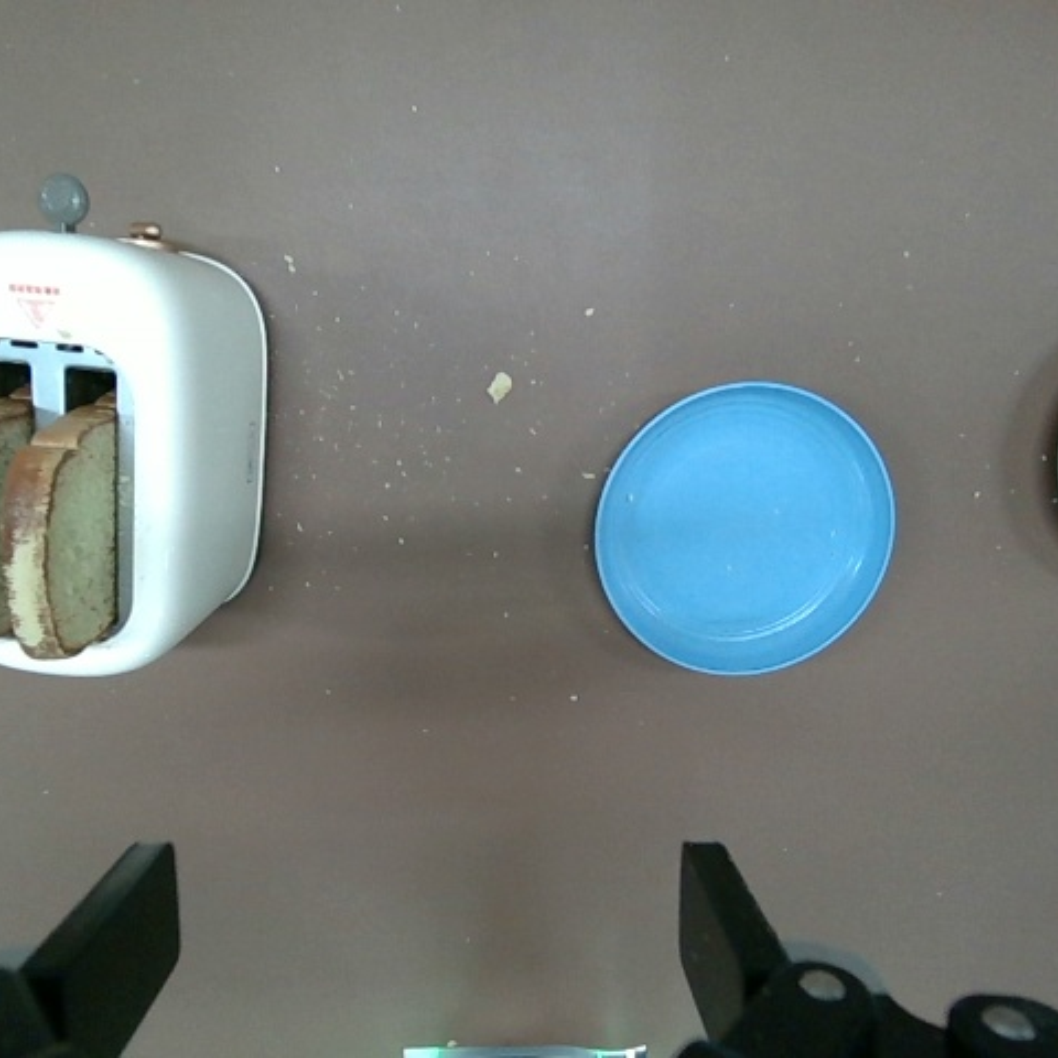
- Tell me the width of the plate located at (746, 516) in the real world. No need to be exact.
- approx. 20 centimetres
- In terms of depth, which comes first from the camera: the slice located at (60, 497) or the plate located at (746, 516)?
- the slice
